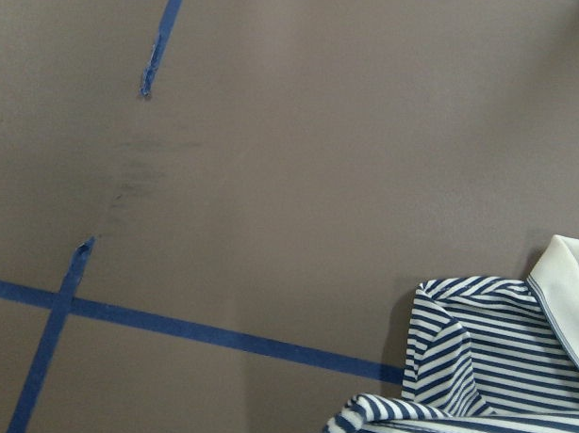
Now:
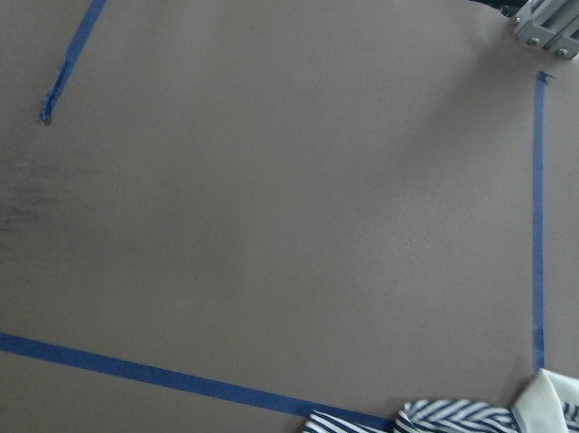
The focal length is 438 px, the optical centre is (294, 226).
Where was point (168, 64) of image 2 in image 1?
[258, 33]
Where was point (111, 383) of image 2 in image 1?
[231, 354]
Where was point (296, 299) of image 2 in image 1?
[408, 268]
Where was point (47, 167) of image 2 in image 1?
[151, 142]
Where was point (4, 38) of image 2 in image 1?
[98, 16]
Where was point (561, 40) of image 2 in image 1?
out of view
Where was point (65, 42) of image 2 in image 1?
[157, 17]
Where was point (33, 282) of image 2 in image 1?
[148, 256]
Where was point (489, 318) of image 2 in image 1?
out of view
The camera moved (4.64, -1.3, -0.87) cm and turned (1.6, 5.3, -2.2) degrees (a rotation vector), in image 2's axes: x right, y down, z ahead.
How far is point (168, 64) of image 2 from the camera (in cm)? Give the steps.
Same point in image 1: (258, 33)
Lens distortion: small
With the camera's turn undone = (258, 33) rotated by (-1.6, -5.3, 2.2) degrees = (225, 43)
Disparity in x = 225 - 168 = 57 px
Pixels from centre = 225 - 294 = -69 px
Depth = (focal length * move right - pixels from centre * move ahead) / disparity = (438 * 4.64 - (-69) * (-0.87)) / 57 = (2032.32 - 60.03) / 57 = 1972.29 / 57 = 34.6 cm
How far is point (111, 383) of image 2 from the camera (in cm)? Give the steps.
Same point in image 1: (231, 354)
Lens distortion: small
With the camera's turn undone = (231, 354) rotated by (-1.6, -5.3, 2.2) degrees = (183, 367)
Disparity in x = 183 - 111 = 72 px
Pixels from centre = 183 - 294 = -111 px
Depth = (focal length * move right - pixels from centre * move ahead) / disparity = (438 * 4.64 - (-111) * (-0.87)) / 72 = (2032.32 - 96.57) / 72 = 1935.75 / 72 = 26.9 cm
